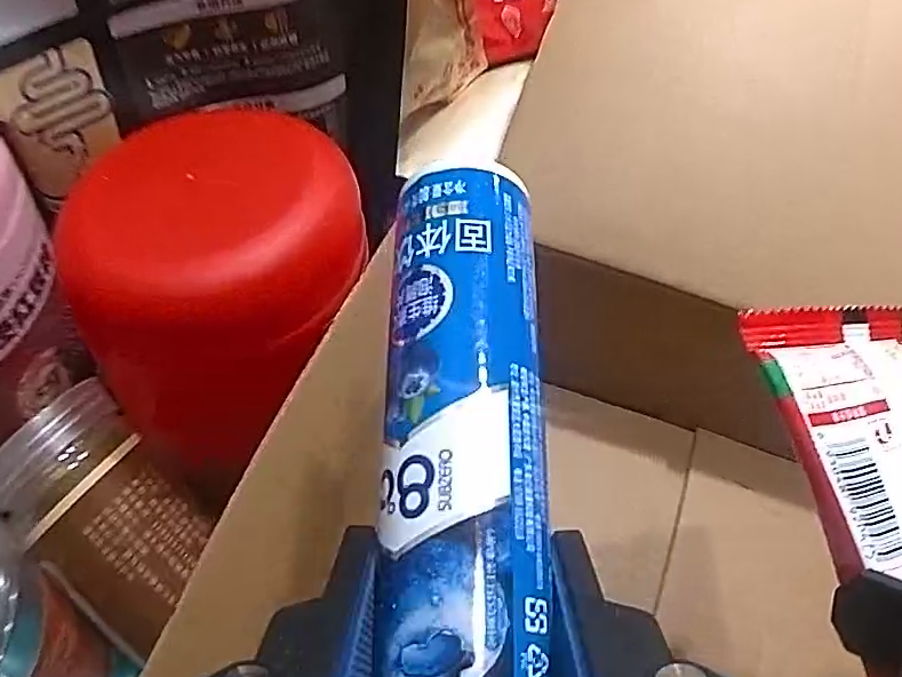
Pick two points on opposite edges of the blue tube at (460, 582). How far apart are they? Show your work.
True size ≈ 2.6 cm
Edges: (377, 582), (551, 582)
Size in the image = 551 - 377 = 174 px
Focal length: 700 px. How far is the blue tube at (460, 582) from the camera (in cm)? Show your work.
Depth = focal length × true size / size in the image = 700 × 2.6 / 174 = 10.5 cm
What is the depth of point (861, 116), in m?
0.256
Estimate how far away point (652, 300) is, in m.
0.267
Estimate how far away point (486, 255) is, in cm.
12.3
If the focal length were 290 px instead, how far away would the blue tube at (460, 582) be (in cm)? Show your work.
Depth = focal length × true size / size in the image = 290 × 2.6 / 174 = 4.3 cm
